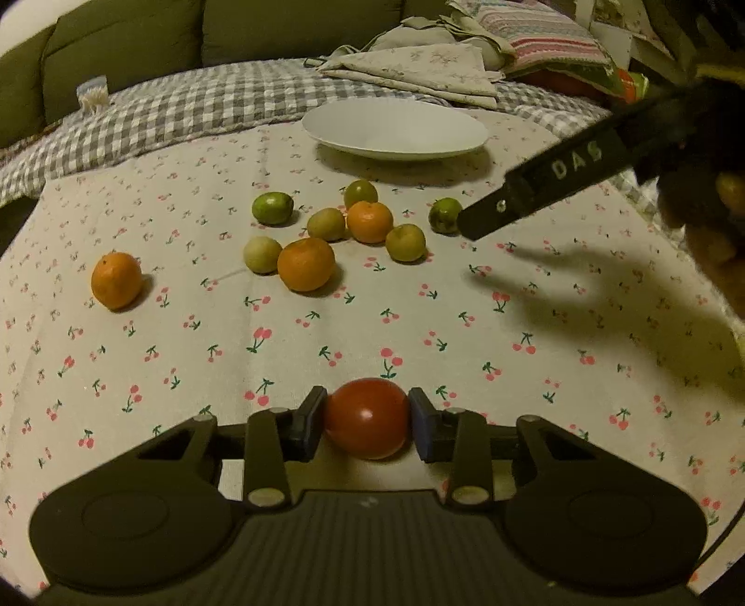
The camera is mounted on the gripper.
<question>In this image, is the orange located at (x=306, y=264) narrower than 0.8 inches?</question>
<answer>no</answer>
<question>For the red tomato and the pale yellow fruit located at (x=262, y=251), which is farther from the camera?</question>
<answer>the pale yellow fruit</answer>
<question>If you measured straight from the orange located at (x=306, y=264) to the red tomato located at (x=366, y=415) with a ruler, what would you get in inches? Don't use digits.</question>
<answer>four inches</answer>
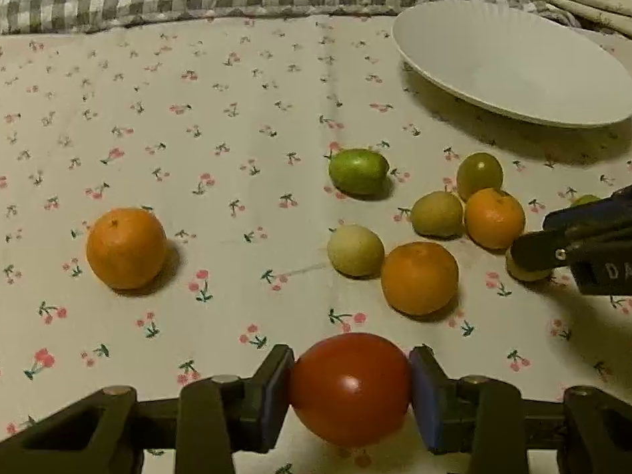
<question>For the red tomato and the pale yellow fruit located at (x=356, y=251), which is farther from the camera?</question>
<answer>the pale yellow fruit</answer>
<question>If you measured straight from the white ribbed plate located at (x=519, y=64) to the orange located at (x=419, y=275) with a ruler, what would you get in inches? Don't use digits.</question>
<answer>eleven inches</answer>
